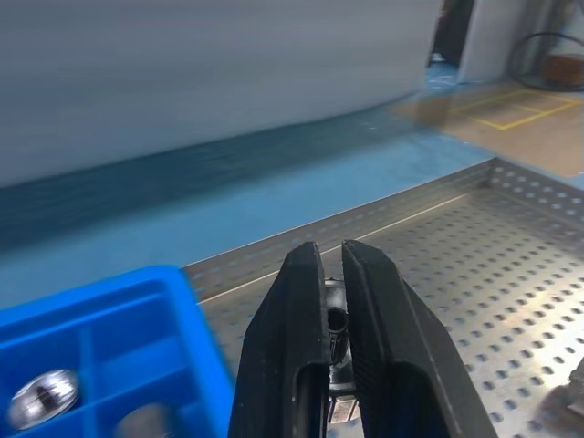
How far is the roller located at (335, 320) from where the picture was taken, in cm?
Close to 9.1 cm.
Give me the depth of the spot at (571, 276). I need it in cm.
Maybe 32.1 cm.
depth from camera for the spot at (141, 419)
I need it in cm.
17.8 cm from the camera.
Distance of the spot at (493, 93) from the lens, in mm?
The camera is 861 mm from the spot at (493, 93).
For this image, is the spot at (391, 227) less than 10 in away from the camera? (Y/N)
N
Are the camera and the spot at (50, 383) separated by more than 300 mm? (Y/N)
N
